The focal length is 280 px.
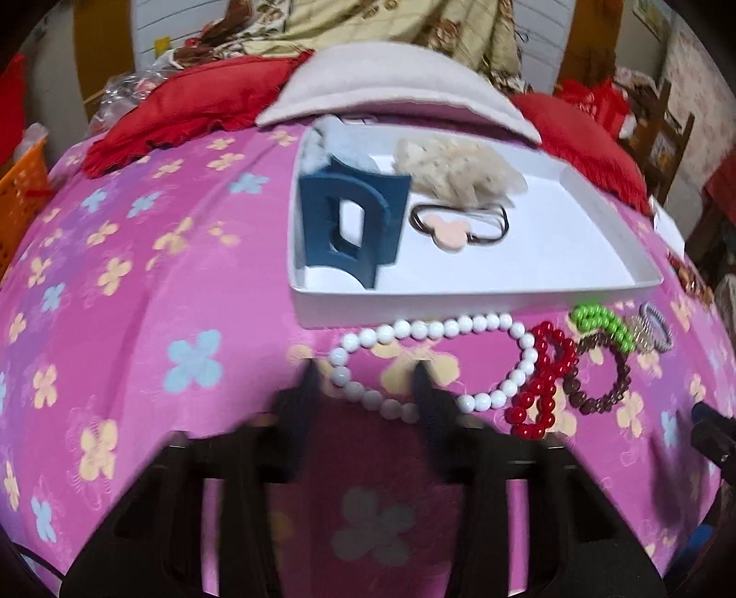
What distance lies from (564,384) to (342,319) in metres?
0.14

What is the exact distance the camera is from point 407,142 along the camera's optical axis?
0.22 metres

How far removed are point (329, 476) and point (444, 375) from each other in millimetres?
73

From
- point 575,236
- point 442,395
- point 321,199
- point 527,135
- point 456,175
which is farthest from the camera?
point 527,135

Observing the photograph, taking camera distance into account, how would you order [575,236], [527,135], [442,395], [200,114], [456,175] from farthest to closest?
[527,135], [200,114], [575,236], [456,175], [442,395]

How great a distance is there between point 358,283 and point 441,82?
0.34 m

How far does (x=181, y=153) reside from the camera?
0.27 m

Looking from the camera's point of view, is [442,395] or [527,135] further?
[527,135]

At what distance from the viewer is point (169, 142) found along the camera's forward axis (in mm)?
277

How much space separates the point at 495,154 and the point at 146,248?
0.32 meters

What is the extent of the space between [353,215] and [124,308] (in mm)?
176

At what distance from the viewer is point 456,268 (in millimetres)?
176

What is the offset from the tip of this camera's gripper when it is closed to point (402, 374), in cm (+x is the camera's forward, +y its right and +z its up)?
(0.3, 1.9, -0.1)

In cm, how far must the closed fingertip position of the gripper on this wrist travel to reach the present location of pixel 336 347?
2.0

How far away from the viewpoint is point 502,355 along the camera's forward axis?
143 millimetres

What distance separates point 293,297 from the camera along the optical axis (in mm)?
123

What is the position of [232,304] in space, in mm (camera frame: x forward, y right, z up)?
(148, -74, -2)

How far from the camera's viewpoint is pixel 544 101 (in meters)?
0.39

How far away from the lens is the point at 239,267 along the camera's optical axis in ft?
0.54

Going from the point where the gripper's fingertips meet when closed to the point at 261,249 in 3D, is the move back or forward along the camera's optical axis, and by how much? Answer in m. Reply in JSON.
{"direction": "forward", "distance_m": 0.044}

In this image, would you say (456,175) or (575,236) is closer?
(456,175)

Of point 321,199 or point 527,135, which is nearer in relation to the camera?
point 321,199

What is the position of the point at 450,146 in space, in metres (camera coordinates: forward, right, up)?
(0.226, 0.080, 0.144)

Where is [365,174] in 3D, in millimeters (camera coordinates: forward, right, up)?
(122, 1, 59)

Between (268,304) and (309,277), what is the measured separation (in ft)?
0.10

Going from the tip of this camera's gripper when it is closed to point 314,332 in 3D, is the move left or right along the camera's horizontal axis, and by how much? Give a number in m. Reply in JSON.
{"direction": "left", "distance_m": 0.025}

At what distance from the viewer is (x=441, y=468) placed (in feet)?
0.23
